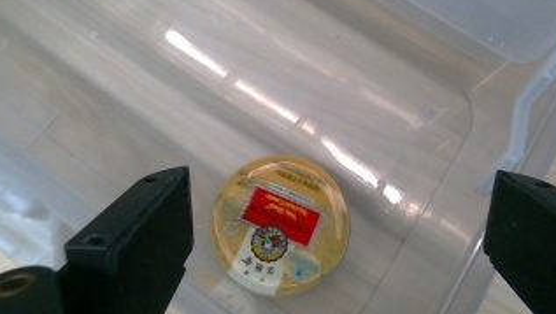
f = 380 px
The range from the camera to point (72, 71) is 251 mm.
From the lens, point (337, 274) is about 211 mm away.
The depth of point (413, 100) is 239 mm.
Point (413, 100) and point (278, 127) sit about 88 mm from each other.
